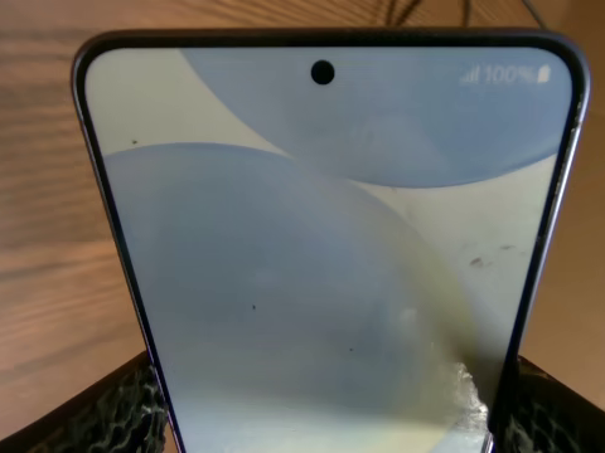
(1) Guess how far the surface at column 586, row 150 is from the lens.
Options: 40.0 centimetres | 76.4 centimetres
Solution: 76.4 centimetres
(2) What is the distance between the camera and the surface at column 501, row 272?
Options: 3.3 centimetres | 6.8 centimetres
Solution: 6.8 centimetres
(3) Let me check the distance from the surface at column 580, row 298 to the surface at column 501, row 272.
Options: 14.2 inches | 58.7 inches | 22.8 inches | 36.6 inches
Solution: 36.6 inches
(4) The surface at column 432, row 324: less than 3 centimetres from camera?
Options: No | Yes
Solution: No
